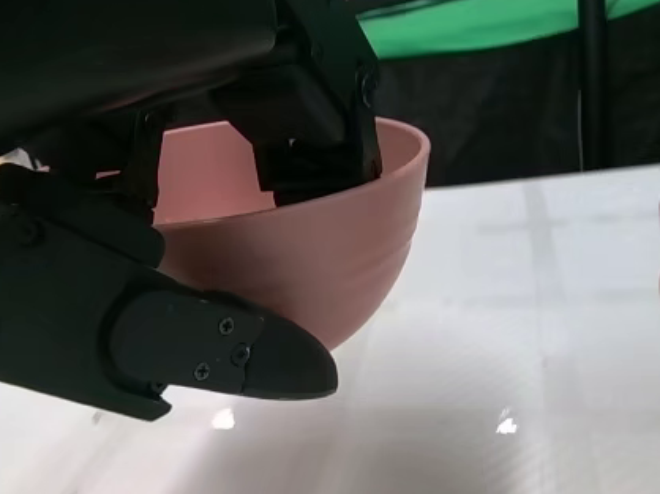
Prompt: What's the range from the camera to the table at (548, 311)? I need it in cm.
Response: 29.9cm

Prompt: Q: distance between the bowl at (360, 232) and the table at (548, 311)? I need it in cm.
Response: 19.6cm

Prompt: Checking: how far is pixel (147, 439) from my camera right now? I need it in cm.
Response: 25.8cm

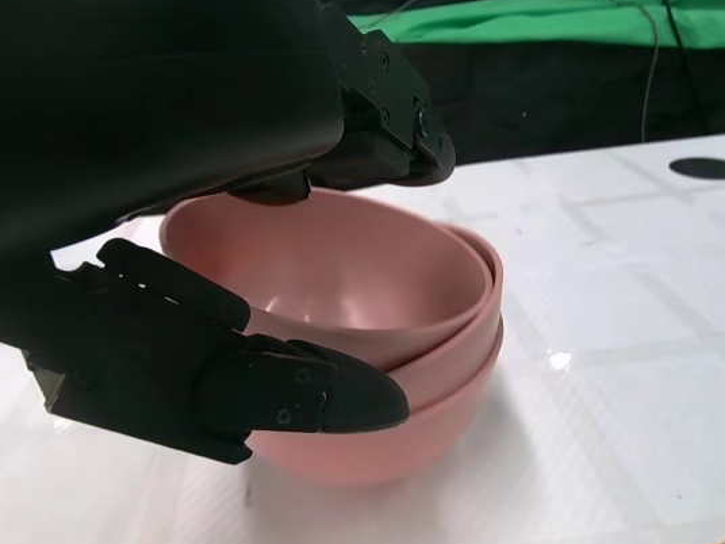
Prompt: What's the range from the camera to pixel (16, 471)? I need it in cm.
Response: 23.4cm

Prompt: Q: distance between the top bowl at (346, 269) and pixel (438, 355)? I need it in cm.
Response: 8.8cm

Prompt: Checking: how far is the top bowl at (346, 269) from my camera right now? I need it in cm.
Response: 23.2cm

